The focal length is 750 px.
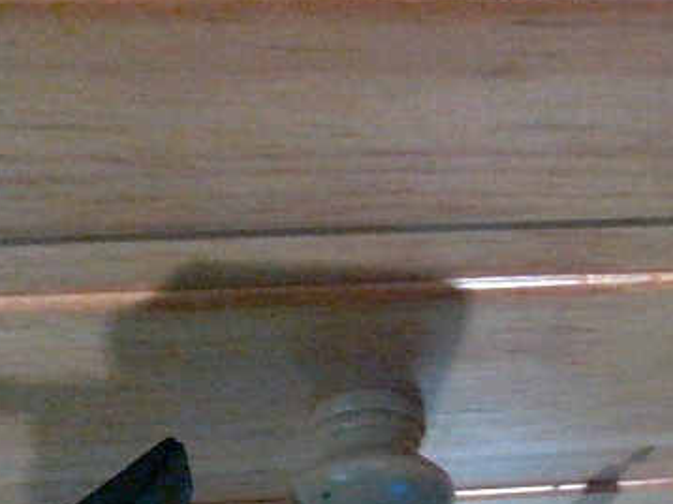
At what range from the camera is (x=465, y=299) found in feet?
0.299

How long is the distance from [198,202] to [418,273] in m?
0.026

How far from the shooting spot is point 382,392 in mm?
105

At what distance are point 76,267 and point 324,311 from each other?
0.028m

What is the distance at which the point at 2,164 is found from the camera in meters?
0.075

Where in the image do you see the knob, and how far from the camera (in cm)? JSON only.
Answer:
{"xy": [373, 476], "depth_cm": 9.6}

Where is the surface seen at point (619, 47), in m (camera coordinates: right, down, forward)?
(0.025, -0.018, 0.066)

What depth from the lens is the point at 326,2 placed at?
0.207ft

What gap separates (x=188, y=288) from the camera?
3.50 inches

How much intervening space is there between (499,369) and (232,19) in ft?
0.199

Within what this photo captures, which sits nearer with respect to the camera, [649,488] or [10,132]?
[10,132]

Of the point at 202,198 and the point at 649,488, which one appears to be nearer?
the point at 202,198

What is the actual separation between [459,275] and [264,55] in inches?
1.39

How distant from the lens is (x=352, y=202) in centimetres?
7.9

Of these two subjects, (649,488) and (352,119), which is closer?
(352,119)

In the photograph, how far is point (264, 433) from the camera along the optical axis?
114 mm

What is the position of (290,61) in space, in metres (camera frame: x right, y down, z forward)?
(-0.004, -0.016, 0.067)

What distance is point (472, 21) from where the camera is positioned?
0.064 metres
